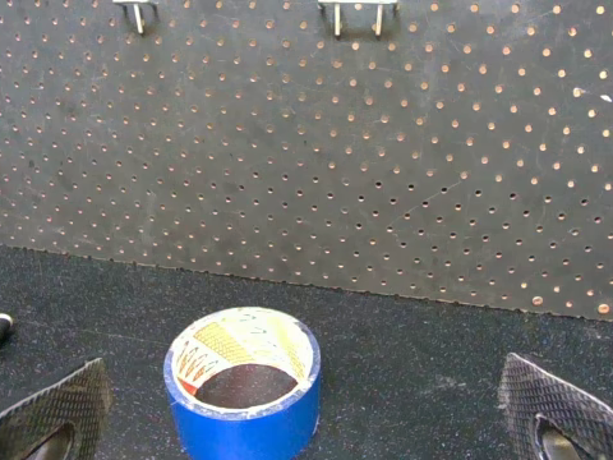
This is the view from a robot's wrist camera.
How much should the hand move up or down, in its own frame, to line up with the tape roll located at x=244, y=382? It's 0.159 m down.
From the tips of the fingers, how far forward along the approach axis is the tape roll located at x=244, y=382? 0.136 m or so.
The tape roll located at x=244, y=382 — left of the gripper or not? yes
